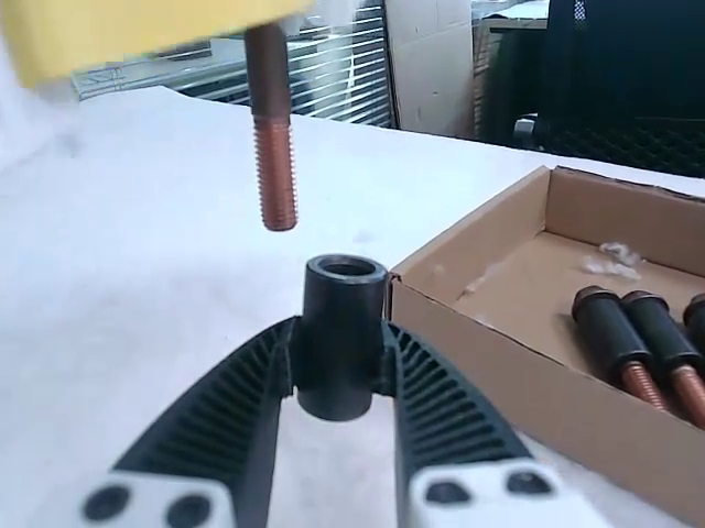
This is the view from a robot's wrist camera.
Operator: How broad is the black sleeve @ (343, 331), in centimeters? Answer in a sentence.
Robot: The black sleeve @ (343, 331) measures 2.2 centimeters across.
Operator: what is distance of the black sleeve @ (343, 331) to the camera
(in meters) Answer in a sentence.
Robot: From the viewpoint of this photo, the black sleeve @ (343, 331) is 0.116 meters away.
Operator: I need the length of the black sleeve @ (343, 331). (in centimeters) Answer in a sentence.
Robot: The maximum extent of the black sleeve @ (343, 331) is roughly 4.2 centimeters.
